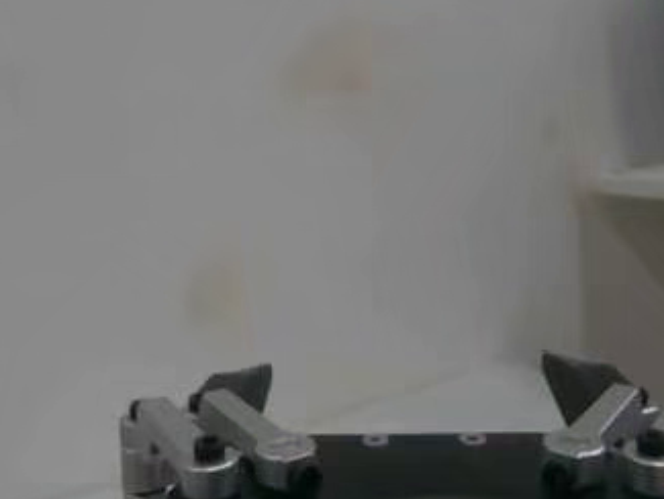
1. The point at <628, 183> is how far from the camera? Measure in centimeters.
62.8 centimeters.
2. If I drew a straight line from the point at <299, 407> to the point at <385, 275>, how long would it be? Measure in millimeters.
151 millimeters.
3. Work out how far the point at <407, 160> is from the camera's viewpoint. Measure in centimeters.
65.8 centimeters.
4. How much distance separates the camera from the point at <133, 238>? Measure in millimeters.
608 millimeters.
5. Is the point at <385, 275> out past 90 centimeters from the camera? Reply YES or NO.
NO.
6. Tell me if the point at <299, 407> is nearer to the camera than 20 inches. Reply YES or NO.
NO.
